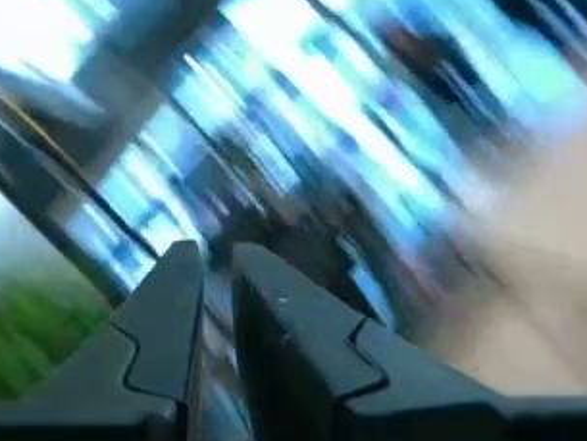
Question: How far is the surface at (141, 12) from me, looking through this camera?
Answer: about 2.67 meters

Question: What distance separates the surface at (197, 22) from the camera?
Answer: about 2.71 meters

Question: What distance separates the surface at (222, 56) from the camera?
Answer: about 2.72 meters

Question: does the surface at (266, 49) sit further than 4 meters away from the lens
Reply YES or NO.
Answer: NO

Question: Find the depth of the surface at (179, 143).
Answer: about 2.67 meters

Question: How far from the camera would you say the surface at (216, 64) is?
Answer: about 2.71 meters

